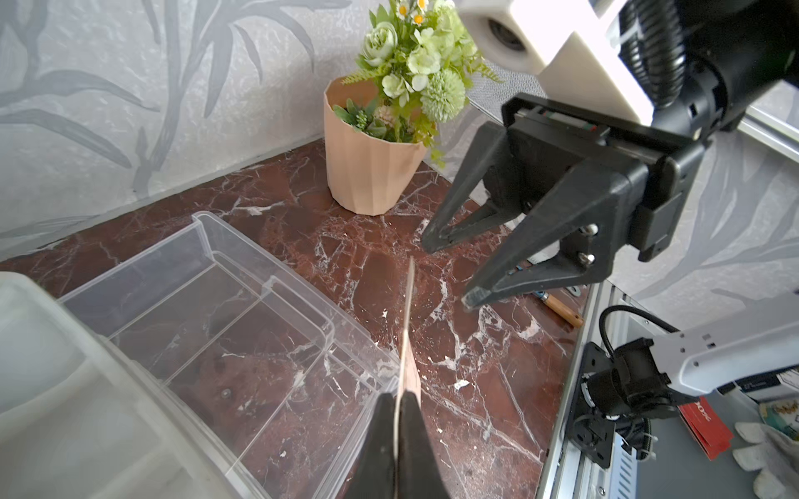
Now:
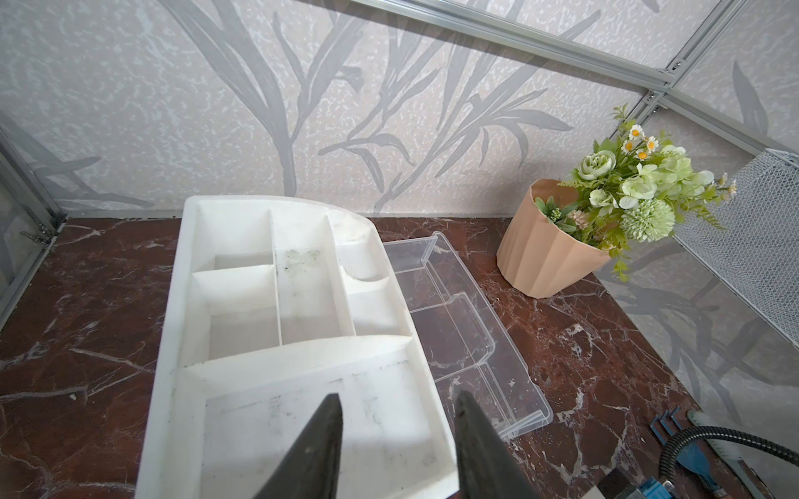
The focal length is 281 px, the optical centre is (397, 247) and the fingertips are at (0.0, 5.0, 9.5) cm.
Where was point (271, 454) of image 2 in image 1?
out of view
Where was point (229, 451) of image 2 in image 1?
out of view
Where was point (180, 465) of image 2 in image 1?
out of view
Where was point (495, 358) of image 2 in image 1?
[340, 331]
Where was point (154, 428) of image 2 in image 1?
out of view
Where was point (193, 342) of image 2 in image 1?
out of view
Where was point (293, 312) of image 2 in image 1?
out of view
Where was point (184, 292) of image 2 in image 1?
out of view
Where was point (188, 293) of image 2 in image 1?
out of view
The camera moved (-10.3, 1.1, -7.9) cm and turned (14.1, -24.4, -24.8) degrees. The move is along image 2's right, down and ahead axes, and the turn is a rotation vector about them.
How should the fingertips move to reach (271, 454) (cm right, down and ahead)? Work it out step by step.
Match in image 1: out of view, so can't triangulate
Depth by eye ≈ 18.5 cm
Right of the camera ≈ -8.4 cm
Down from the camera ≈ 12.8 cm
From the fingertips = (right, down, depth) - fingertips = (-8.4, 12.8, 18.5) - (0.0, 5.0, 9.5) = (-8.4, 7.8, 9.0) cm
Between the fingers? no
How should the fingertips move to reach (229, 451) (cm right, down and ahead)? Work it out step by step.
Match in image 1: out of view, so can't triangulate
Depth by eye ≈ 18.1 cm
Right of the camera ≈ -10.9 cm
Down from the camera ≈ 12.3 cm
From the fingertips = (right, down, depth) - fingertips = (-10.9, 12.3, 18.1) - (0.0, 5.0, 9.5) = (-10.9, 7.3, 8.6) cm
Between the fingers? no
